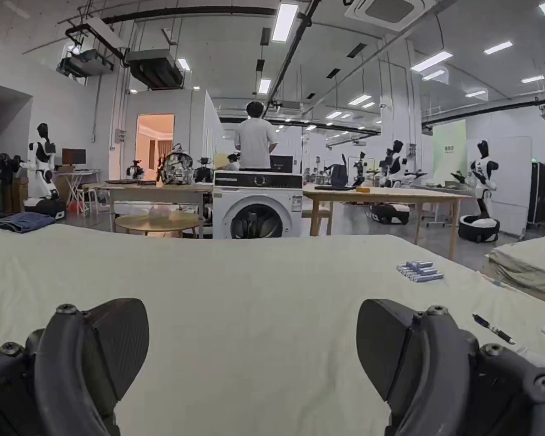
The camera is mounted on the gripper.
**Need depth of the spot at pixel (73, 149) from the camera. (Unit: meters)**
4.240 m

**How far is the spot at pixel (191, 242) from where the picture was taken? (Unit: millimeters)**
948 mm

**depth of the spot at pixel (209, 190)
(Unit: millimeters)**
1535 mm

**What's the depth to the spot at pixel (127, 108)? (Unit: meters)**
5.449 m

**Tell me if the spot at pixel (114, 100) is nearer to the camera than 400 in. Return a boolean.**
true

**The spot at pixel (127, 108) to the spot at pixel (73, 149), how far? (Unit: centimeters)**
206.8 cm

